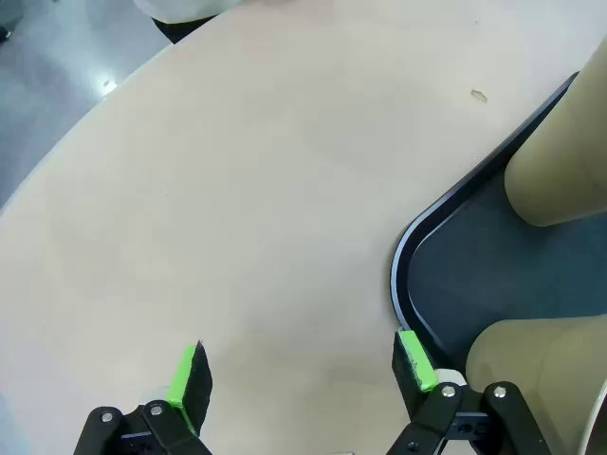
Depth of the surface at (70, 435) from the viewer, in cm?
24.0 cm
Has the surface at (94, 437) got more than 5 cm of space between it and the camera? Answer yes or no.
Yes
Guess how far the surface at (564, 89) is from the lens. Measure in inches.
9.1 in
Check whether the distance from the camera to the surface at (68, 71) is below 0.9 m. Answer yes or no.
No
